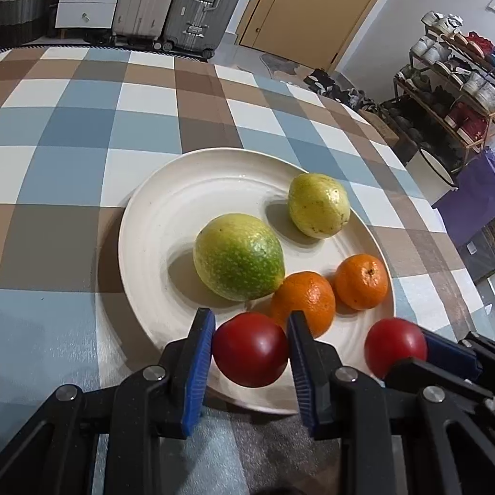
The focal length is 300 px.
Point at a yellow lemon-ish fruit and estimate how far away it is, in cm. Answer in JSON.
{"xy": [319, 205], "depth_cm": 20.6}
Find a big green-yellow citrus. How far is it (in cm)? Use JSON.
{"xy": [238, 264], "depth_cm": 14.7}
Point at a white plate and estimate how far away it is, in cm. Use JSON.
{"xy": [158, 229], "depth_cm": 18.2}
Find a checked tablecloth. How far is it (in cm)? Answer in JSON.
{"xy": [19, 181], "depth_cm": 16.4}
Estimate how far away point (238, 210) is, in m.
0.223
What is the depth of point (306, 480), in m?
0.127
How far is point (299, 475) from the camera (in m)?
0.128
